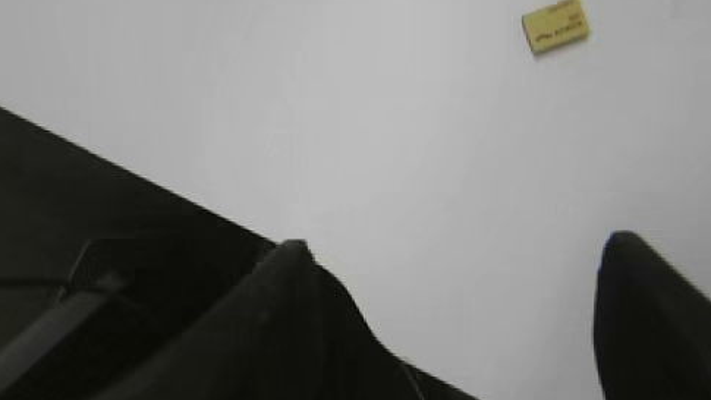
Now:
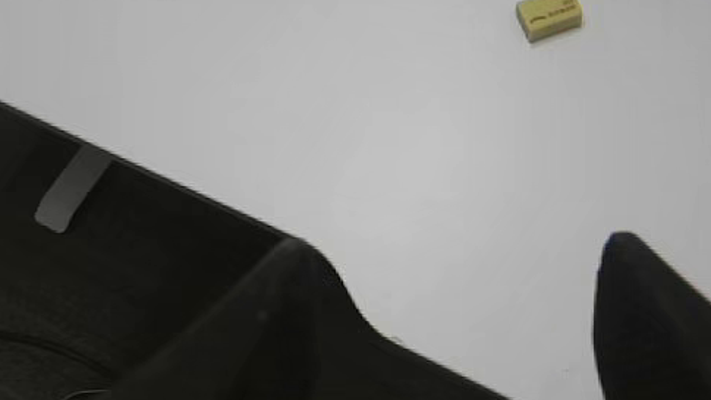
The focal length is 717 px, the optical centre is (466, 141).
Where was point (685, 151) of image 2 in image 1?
[677, 181]
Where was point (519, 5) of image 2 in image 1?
[524, 18]
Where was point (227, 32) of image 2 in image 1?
[223, 34]
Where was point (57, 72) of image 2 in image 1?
[54, 76]
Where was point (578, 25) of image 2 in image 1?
[585, 36]
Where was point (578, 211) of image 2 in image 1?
[572, 239]
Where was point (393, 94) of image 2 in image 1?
[397, 111]
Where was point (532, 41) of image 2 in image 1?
[537, 54]
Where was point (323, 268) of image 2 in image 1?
[339, 291]
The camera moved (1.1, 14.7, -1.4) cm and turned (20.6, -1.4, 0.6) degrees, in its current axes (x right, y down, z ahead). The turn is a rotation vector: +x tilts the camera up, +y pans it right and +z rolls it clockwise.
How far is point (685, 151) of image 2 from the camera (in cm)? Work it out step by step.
In image 1: (677, 181)
Lens distortion: small
With the camera's turn undone = (677, 181) rotated by (-20.6, 1.4, -0.6) degrees = (718, 456)
Disparity in y = 456 − 151 = 305 px
Pixels from centre = 456 − 141 = 315 px
Depth = (focal length × move down − pixels from centre × move ahead) / disparity = (717 × 14.7 − 315 × (-1.4)) / 305 = (10539.9 − (-441)) / 305 = 10980.9 / 305 = 36.0 cm
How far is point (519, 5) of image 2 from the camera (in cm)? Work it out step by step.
In image 1: (524, 18)
Lens distortion: small
With the camera's turn undone = (524, 18) rotated by (-20.6, 1.4, -0.6) degrees = (542, 278)
Disparity in y = 278 − 5 = 273 px
Pixels from centre = 278 − 141 = 137 px
Depth = (focal length × move down − pixels from centre × move ahead) / disparity = (717 × 14.7 − 137 × (-1.4)) / 273 = (10539.9 − (-191.8)) / 273 = 10731.7 / 273 = 39.3 cm
